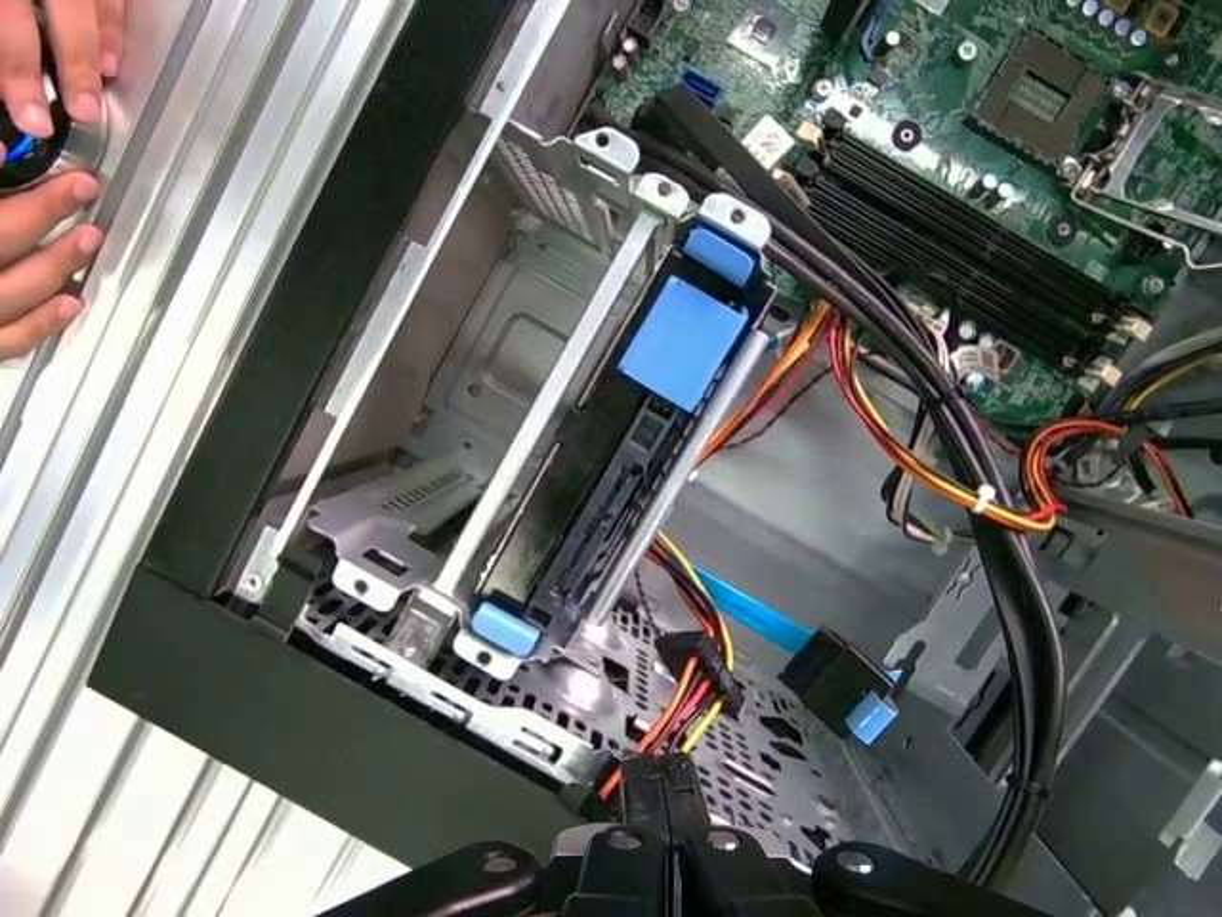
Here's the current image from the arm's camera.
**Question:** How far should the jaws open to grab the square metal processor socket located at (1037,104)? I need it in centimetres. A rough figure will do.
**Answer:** 4 cm

